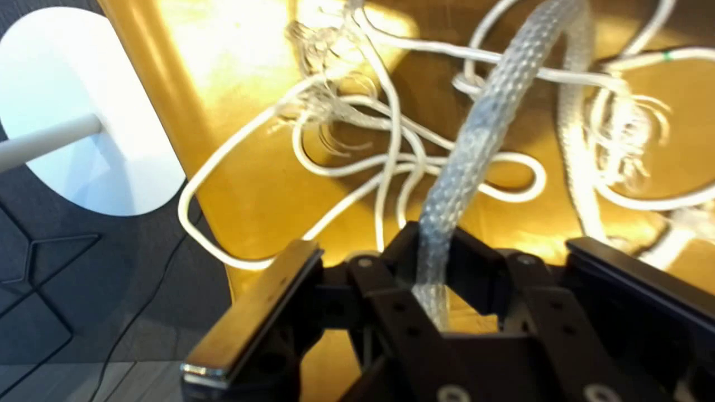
the spot at pixel (57, 234) distance from viewpoint ... 1343 millimeters
the spot at pixel (58, 135) distance from viewpoint ... 1000 millimeters
the spot at pixel (303, 207) distance from viewpoint ... 326 millimeters
the spot at pixel (199, 314) distance from viewpoint ... 1387 millimeters
the spot at pixel (452, 59) distance from viewpoint ... 264 millimeters
